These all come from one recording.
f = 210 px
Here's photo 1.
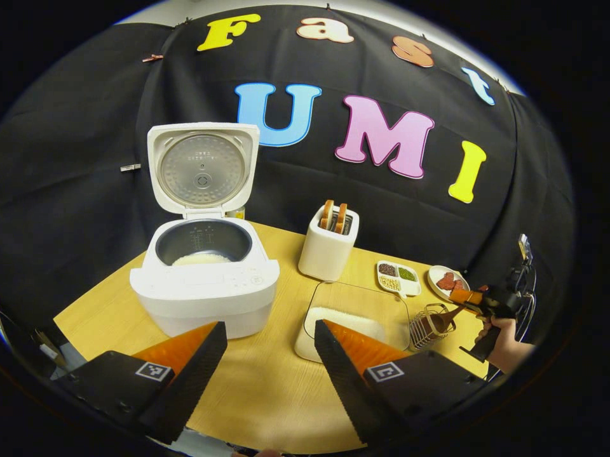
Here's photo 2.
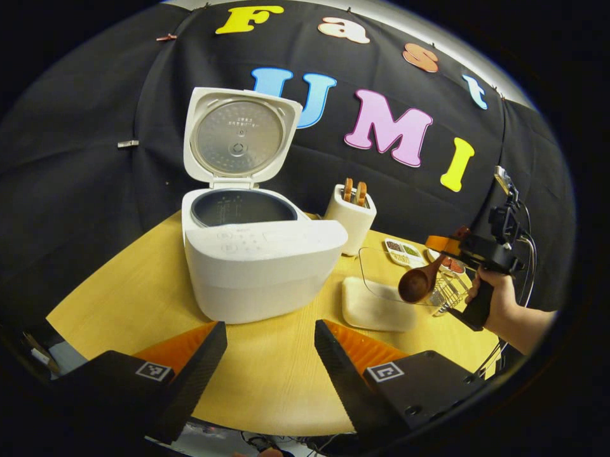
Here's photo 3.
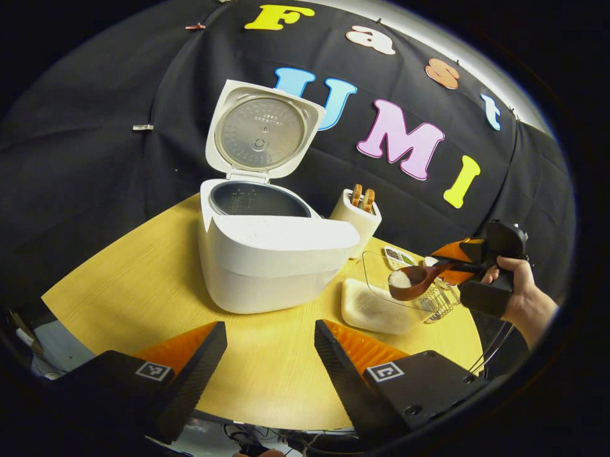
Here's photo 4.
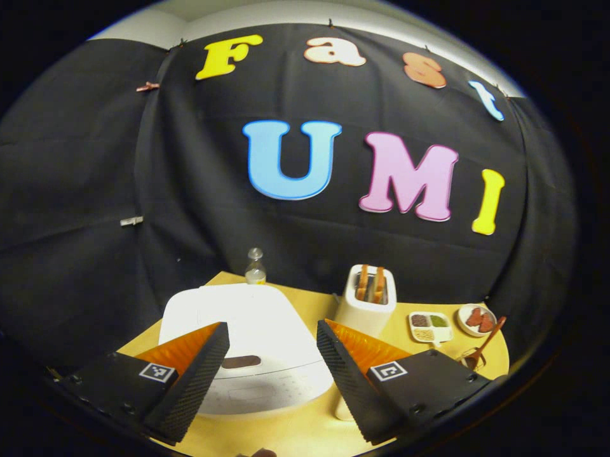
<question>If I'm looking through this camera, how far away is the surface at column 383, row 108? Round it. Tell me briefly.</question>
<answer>Roughly 54 centimeters from the viewpoint.</answer>
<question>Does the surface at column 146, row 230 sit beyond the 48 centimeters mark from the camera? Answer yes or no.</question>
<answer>Yes.</answer>
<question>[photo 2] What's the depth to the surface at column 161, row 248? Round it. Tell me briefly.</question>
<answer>Depth: 39 centimeters.</answer>
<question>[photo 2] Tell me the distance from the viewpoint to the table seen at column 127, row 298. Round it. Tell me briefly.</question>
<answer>Around 24 centimeters.</answer>
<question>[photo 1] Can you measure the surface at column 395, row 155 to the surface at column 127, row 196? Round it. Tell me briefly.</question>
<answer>Just about 116 centimeters.</answer>
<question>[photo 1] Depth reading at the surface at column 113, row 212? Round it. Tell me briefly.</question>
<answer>It's 61 centimeters away.</answer>
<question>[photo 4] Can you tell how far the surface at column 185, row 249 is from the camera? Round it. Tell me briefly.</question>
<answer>Around 73 centimeters.</answer>
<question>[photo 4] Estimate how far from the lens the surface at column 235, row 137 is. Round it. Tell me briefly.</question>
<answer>63 centimeters, roughly.</answer>
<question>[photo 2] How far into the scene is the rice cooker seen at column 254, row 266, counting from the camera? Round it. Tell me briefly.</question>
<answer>It's roughly 21 centimeters from the lens.</answer>
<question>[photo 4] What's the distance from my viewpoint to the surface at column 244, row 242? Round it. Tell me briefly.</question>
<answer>71 centimeters.</answer>
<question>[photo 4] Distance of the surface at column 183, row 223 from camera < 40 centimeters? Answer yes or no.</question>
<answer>No.</answer>
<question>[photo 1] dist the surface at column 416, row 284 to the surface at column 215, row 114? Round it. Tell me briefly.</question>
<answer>About 103 centimeters.</answer>
